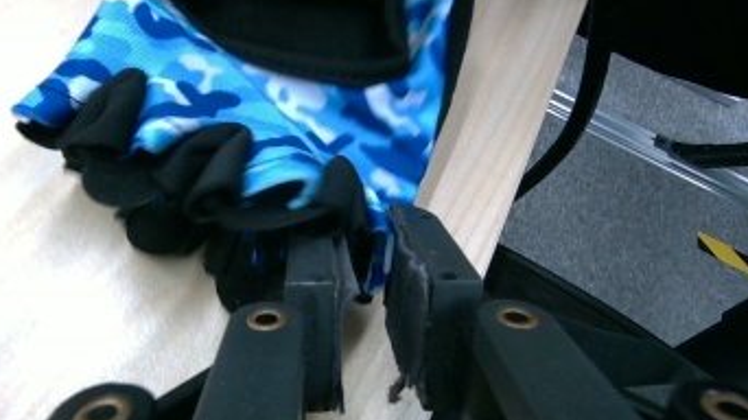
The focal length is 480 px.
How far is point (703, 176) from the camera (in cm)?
117.1
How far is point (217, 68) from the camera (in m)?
0.09
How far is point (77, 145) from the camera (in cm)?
8.1
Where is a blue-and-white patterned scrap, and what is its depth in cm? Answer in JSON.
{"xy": [316, 121], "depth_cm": 9.7}
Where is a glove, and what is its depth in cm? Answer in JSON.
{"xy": [208, 141], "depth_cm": 8.3}
